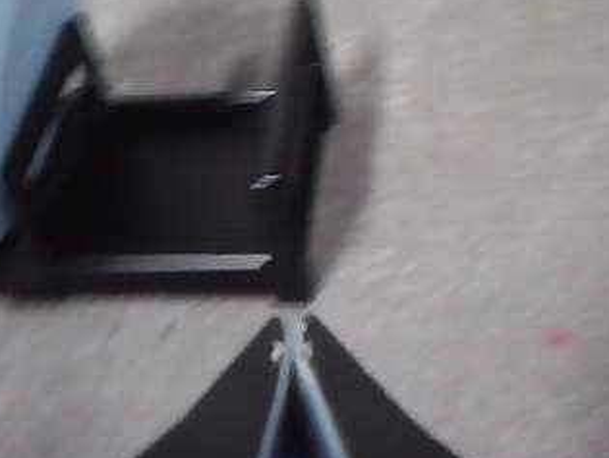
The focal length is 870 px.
(1) Give me the depth of point (53, 221). Reply in plain English.
Solution: Approximately 399 mm.
(2) In the actual world, point (107, 399) is how far from point (53, 221)? Reply in plain English.
Solution: That's roughly 89 mm.
(3) Depth estimate for point (248, 267), please. Reply in plain English.
Solution: Depth: 367 mm.
(4) What depth would a depth sensor at the camera report for point (412, 428)? Reply in plain English.
Solution: 97 mm from the camera.
(5) What depth does the camera see point (122, 78) at? Reply in plain English.
Solution: Roughly 494 mm.
(6) Does point (80, 188) sit beyond the 760 mm mark from the camera?
Solution: Nope.
(7) Could you work out the distance between point (248, 267) and point (122, 78)? Reply in plain English.
Solution: Estimated: 182 mm.
(8) Need depth of point (356, 283) from the camera. Reply in plain English.
Solution: Point (356, 283) sits about 376 mm away.
